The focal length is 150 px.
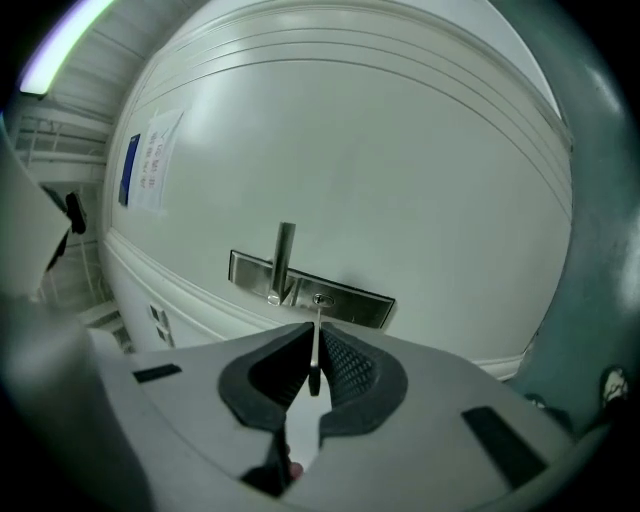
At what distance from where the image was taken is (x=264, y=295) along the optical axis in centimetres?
27.5

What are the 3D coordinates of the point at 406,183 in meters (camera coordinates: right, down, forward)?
(0.138, -0.111, 0.211)

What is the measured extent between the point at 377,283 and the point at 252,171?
0.297 m

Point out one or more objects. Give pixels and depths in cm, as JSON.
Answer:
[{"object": "door", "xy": [350, 149], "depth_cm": 21.2}]

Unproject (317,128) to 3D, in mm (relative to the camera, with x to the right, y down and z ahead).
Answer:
(-5, -208, 211)

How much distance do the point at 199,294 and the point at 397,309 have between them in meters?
0.447

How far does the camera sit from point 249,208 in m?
0.253

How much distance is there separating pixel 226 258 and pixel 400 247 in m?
0.329

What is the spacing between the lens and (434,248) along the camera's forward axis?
22.4 cm

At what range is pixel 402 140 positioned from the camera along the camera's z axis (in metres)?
0.197

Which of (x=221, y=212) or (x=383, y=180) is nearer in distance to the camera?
(x=383, y=180)

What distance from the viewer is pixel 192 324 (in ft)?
0.987

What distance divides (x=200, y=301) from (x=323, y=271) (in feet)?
1.051

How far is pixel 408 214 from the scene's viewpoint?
0.220m

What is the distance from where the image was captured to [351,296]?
0.820 ft

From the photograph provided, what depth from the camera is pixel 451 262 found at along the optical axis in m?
0.224

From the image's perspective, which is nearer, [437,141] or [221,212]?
[437,141]
